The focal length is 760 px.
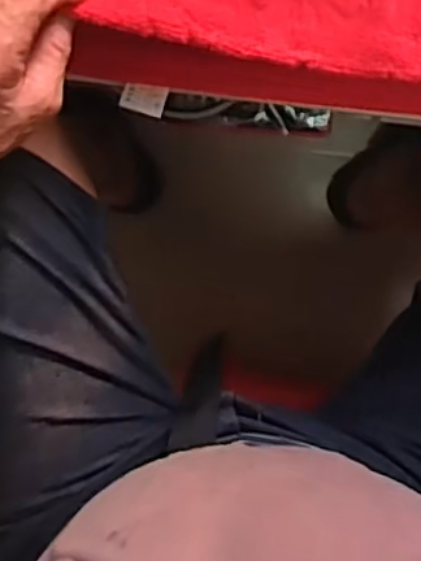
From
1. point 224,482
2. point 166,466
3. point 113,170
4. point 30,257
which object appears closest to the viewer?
point 224,482

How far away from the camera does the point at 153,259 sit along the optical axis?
3.083 ft

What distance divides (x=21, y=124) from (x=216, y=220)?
1.847ft

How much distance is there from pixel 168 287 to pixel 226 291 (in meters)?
0.08

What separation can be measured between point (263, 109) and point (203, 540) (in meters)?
0.49

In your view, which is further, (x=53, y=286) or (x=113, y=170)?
(x=113, y=170)

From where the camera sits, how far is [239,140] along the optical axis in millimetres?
949

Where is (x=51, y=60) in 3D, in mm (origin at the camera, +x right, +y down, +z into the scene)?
(-88, -122, 415)

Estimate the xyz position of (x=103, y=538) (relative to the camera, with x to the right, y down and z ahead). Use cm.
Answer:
(-5.5, 13.3, 42.1)

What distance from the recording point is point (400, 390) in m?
0.56

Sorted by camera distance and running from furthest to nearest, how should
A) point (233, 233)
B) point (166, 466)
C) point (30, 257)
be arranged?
point (233, 233) → point (30, 257) → point (166, 466)

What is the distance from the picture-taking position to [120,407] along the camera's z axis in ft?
1.84

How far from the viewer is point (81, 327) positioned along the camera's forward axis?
0.53 metres

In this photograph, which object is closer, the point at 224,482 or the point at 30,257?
the point at 224,482

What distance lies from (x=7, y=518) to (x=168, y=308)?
16.60 inches

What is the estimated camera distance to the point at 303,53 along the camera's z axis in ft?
1.46

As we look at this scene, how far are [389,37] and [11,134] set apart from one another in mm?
225

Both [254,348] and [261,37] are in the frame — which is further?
[254,348]

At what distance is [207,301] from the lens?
0.97 meters

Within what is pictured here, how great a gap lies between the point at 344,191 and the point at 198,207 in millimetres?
188

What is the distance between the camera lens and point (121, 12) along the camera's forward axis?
16.53 inches

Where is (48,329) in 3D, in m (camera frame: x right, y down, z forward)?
(-0.107, 0.031, 0.522)

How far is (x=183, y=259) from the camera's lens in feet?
3.13
